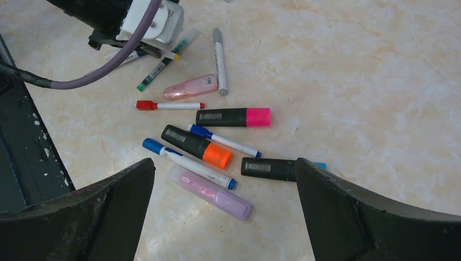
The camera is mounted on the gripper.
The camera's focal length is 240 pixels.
the orange cap at (216, 155)_width (millimeters) = 34
farther target (the green pen, the pink cap at (258, 114)) = green pen
the pink cap at (258, 114) - width (millimeters) = 32
3D dist the green pen at (186, 41) to the red cap at (144, 105) (millimeters) = 132
the dark blue cap at (151, 144) camera range (millimeters) = 332
